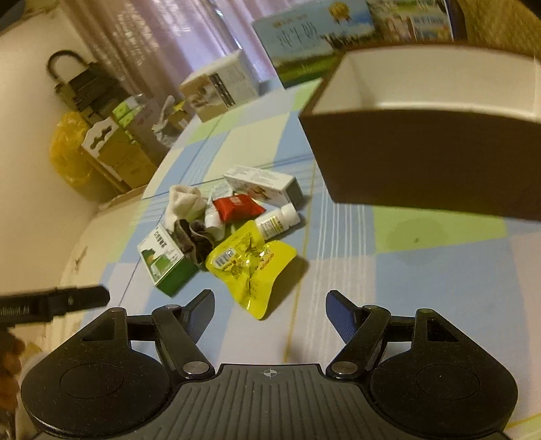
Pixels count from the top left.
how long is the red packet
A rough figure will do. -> I make the red packet about 5 centimetres.
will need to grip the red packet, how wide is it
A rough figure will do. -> Something like 4 centimetres.
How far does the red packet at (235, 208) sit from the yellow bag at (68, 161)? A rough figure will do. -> My estimate is 148 centimetres.
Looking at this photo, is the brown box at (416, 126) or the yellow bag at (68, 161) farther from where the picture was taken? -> Looks like the yellow bag.
